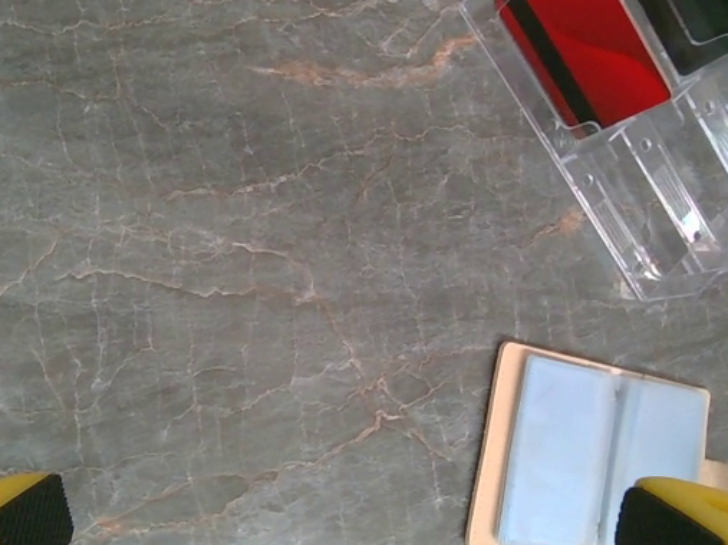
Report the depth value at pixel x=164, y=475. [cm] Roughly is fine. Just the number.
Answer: 22
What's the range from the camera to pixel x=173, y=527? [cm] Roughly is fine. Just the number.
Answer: 22
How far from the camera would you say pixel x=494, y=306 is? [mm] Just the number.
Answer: 294
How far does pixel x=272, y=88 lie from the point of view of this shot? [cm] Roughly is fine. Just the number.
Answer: 25
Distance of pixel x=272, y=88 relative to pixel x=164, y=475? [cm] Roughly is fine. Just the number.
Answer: 17
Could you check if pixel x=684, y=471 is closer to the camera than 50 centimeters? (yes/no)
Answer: yes
